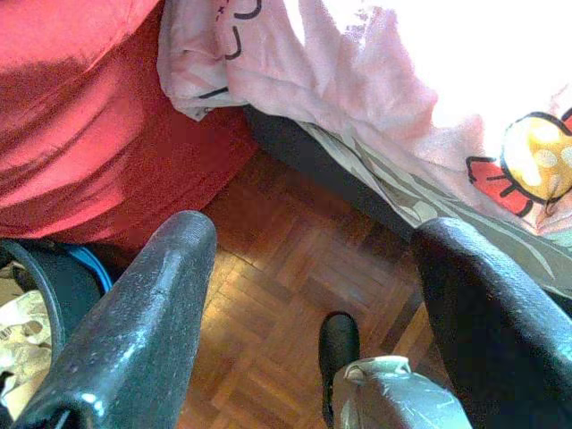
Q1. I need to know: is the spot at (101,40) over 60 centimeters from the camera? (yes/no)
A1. no

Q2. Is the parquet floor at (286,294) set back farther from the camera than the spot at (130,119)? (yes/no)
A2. yes

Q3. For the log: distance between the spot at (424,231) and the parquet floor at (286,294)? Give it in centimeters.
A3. 58.6 centimeters

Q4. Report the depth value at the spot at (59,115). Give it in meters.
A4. 0.299 meters

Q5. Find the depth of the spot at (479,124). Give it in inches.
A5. 9.7 inches

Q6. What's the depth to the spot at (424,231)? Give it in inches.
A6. 3.8 inches

